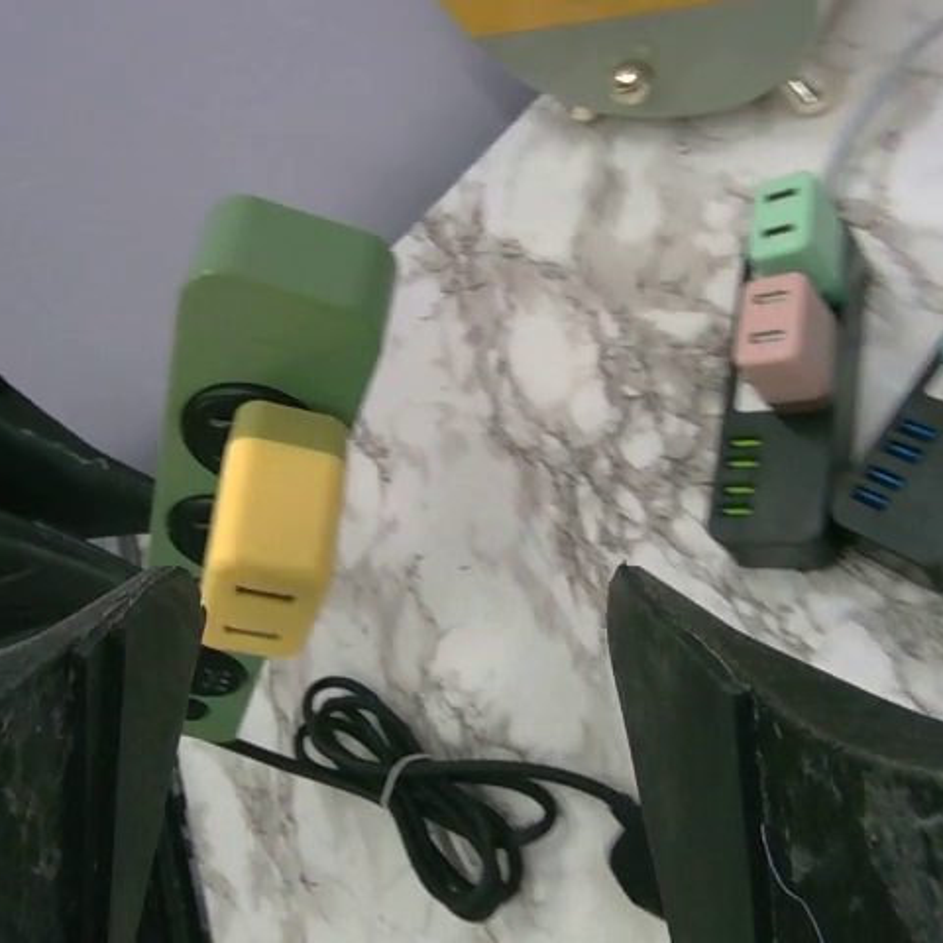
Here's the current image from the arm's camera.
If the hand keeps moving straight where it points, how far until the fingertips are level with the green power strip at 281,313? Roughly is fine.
6 cm
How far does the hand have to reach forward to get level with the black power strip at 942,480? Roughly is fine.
12 cm
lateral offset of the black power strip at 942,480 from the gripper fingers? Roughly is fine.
Right 19 cm
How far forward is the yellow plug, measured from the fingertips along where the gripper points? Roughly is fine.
2 cm
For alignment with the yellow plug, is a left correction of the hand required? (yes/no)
Yes
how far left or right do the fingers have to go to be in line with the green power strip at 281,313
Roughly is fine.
Left 3 cm
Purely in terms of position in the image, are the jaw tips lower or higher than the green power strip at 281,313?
Lower
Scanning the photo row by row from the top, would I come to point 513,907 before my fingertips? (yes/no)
No
